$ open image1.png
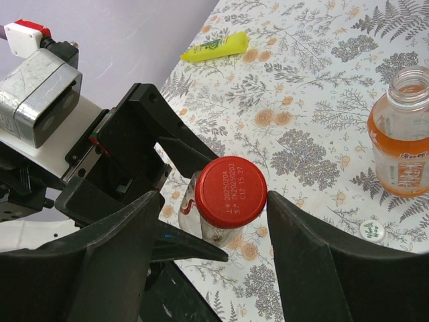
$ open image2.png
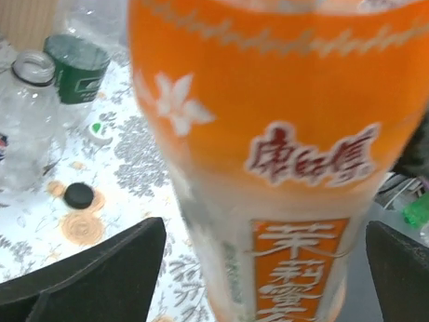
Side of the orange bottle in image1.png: right.
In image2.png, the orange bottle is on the right.
